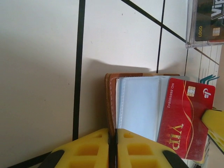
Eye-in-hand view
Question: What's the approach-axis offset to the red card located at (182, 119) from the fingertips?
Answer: Still 0.049 metres.

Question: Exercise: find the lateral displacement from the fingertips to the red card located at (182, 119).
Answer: Approximately 0.075 metres to the right.

